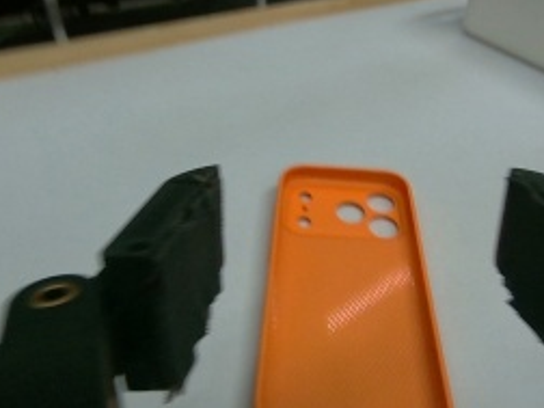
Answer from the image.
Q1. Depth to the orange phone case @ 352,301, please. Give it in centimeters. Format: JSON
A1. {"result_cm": 21.9}

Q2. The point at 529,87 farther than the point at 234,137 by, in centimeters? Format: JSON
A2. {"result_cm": 6.1}

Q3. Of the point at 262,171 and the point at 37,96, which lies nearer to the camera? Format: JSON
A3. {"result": "point at 262,171"}

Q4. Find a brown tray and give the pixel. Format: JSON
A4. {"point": null}

